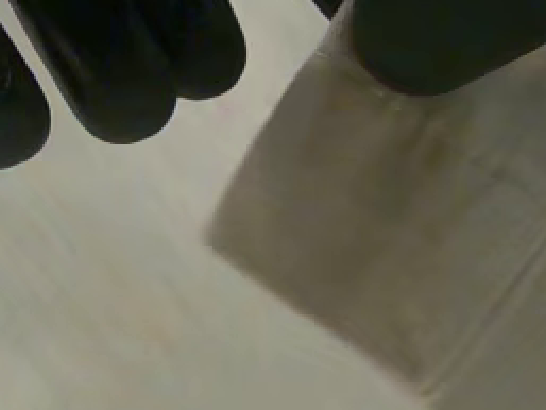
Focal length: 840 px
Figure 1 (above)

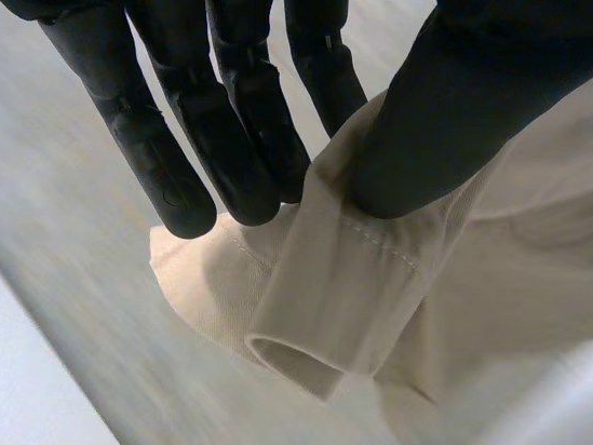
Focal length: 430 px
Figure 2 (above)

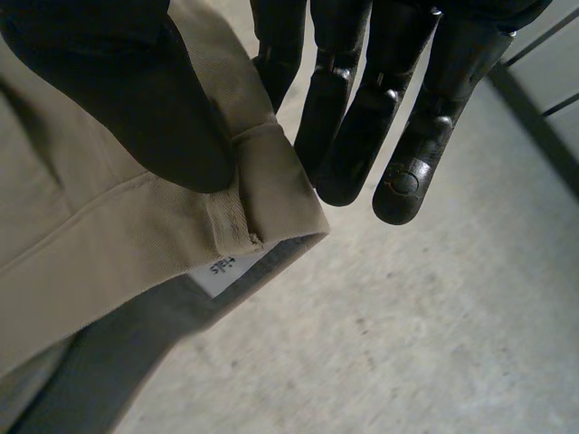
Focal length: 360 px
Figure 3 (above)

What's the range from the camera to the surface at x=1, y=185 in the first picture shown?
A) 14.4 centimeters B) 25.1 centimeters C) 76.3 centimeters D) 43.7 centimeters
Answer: C
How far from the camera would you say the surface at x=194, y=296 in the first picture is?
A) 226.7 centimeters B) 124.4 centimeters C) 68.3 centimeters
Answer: C
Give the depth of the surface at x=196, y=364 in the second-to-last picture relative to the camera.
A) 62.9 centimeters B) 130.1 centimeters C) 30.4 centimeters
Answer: A
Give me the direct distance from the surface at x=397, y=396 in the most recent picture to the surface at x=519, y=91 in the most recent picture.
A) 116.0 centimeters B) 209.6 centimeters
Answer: A
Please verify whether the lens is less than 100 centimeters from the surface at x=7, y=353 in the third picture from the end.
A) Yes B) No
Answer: A
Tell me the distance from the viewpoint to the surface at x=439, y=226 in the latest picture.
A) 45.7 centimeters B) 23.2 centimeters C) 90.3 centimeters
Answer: C
